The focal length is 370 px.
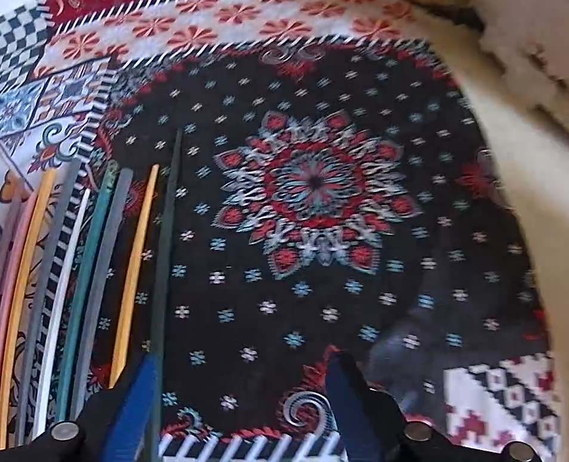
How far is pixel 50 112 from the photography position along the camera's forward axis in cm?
23.2

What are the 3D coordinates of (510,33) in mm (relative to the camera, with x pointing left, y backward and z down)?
(-163, -197, -142)

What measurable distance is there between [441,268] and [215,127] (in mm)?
146

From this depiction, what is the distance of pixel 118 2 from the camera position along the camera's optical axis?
0.287m

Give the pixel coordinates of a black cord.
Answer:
[452,11]

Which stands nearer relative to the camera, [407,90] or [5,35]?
[407,90]

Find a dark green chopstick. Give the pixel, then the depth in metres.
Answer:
[164,281], 0.165 metres

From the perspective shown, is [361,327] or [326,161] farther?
[326,161]

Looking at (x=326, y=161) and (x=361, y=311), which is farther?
(x=326, y=161)

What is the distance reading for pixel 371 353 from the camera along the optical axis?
0.488 feet

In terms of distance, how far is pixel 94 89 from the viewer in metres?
0.239

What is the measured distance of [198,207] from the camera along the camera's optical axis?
0.609ft

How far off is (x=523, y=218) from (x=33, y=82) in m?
0.384

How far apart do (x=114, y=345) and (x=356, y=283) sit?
11.5cm

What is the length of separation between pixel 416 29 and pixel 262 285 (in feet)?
0.822

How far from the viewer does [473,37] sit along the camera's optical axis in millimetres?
262

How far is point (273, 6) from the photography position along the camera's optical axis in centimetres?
28.1

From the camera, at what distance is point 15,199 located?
18.8cm

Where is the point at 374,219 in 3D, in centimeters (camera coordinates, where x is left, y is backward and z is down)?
(-4.4, -17.8, -0.6)
